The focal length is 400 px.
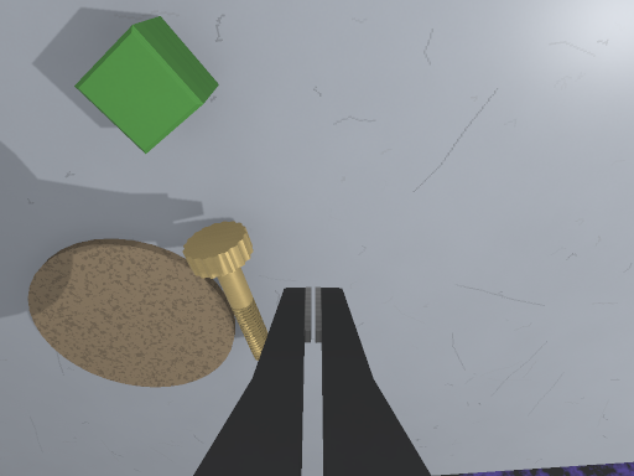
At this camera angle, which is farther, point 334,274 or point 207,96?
point 334,274

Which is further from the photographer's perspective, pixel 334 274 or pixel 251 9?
pixel 334 274

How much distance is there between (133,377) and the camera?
203 millimetres

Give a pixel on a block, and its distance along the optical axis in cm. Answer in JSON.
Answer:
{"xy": [147, 83], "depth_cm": 10.5}

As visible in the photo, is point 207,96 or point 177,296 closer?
point 207,96

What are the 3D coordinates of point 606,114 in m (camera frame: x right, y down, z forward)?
(0.096, -0.041, 0.134)

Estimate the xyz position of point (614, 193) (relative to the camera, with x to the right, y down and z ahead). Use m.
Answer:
(0.112, -0.016, 0.151)

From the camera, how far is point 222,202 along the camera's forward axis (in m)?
0.152

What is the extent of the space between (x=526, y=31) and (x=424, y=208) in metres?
0.065

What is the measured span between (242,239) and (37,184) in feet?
0.258

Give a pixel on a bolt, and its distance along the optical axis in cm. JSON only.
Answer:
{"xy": [222, 258], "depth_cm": 13.9}

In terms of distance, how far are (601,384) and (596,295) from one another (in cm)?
6.9

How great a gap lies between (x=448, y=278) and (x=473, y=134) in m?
0.064

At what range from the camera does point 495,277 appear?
173mm

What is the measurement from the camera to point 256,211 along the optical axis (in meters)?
0.155

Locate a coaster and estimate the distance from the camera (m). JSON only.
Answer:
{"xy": [131, 312], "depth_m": 0.178}

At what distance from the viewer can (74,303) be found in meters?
0.175

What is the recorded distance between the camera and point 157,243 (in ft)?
0.534

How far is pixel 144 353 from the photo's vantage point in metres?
0.193

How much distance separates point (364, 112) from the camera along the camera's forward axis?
0.134 meters
